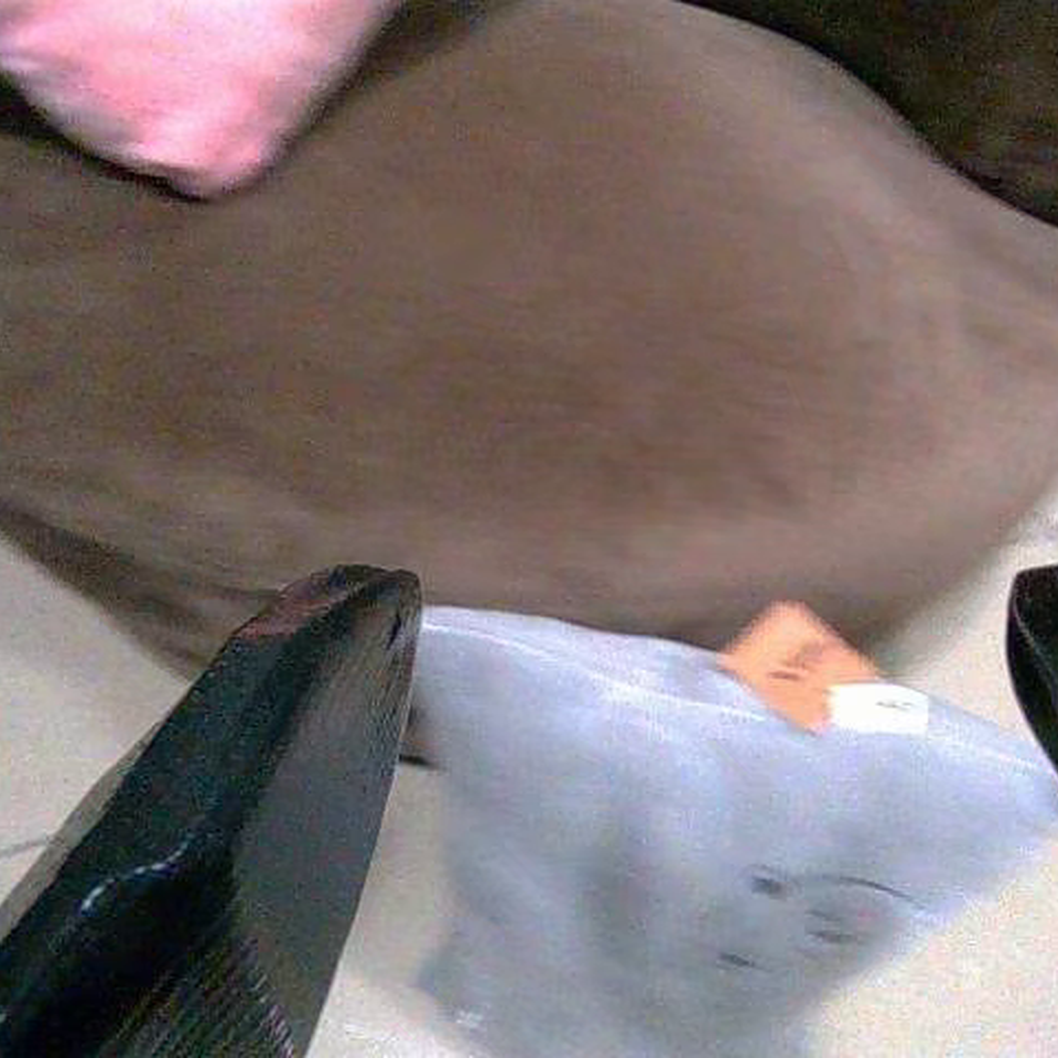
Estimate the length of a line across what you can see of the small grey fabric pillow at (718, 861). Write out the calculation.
Real span ≈ 22.1 cm
Opposite edges: (446, 828), (976, 894)
Span in pixels = √((976 − 446)² + (894 − 828)²) = 534 px
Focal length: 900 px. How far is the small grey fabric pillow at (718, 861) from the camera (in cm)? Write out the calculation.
Distance from the camera = focal length × real span ÷ span in pixels = 900 × 22.1 ÷ 534 = 37.2 cm
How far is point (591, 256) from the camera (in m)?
0.440
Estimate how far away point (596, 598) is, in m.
0.388
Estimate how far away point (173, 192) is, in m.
0.428
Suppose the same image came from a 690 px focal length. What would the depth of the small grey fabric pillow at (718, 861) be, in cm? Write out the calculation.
Distance from the camera = focal length × real span ÷ span in pixels = 690 × 22.1 ÷ 534 = 28.6 cm
